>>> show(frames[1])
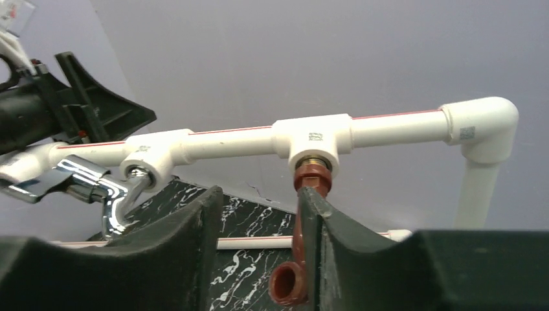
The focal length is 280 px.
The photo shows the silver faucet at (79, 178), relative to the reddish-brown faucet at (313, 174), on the left.
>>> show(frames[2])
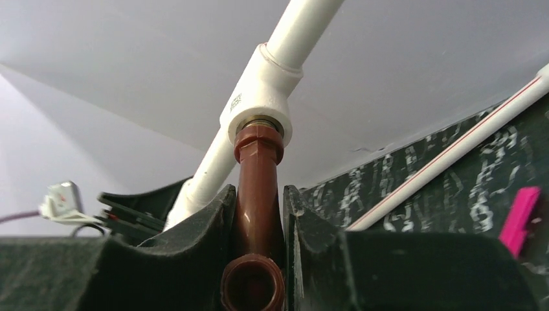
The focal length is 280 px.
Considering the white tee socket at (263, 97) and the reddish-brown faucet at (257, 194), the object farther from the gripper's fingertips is the white tee socket.
